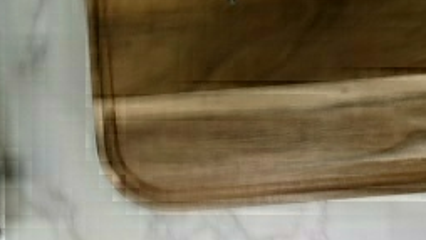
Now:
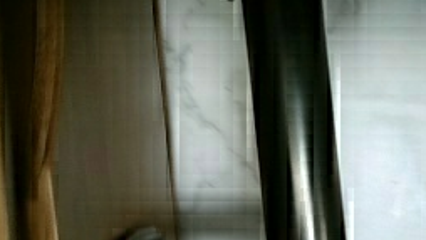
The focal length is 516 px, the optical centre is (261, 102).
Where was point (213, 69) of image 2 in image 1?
out of view
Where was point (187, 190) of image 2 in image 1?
out of view
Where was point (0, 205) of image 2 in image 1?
out of view
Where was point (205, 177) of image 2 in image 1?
out of view
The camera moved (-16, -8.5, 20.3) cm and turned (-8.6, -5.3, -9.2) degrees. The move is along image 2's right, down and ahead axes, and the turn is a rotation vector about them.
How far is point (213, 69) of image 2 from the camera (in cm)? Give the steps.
In image 1: out of view, so can't triangulate
Depth by eye ≈ 21.4 cm
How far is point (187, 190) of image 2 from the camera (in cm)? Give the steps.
In image 1: out of view, so can't triangulate
Depth by eye ≈ 21.4 cm
